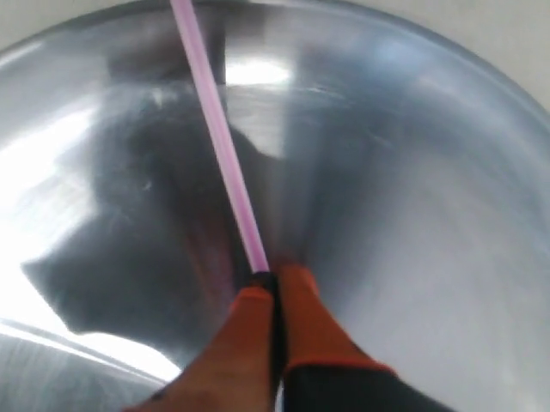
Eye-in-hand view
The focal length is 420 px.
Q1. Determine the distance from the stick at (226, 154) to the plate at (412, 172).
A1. 5.4cm

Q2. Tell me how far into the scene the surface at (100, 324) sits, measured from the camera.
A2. 12.3cm

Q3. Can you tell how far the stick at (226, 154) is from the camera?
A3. 12.0cm

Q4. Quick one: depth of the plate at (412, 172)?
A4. 12.4cm

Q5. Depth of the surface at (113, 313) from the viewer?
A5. 12.3cm

